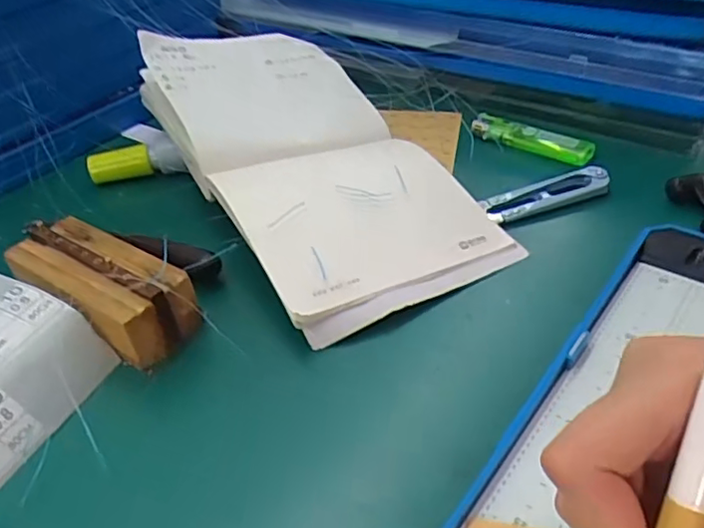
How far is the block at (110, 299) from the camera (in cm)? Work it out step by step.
Opposite edges: (34, 223), (187, 339)
Real size ~ 9.1 cm
Apparent size = sqrt((187 - 34)**2 + (339 - 223)**2) = 192 px
Focal length ~ 620 px
Depth = focal length * real size / apparent size = 620 * 9.1 / 192 = 29.4 cm
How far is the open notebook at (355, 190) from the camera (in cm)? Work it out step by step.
Opposite edges: (141, 31), (351, 335)
Real size ~ 21.2 cm
Apparent size = sqrt((351 - 141)**2 + (335 - 31)**2) = 369 px
Depth = focal length * real size / apparent size = 620 * 21.2 / 369 = 35.6 cm
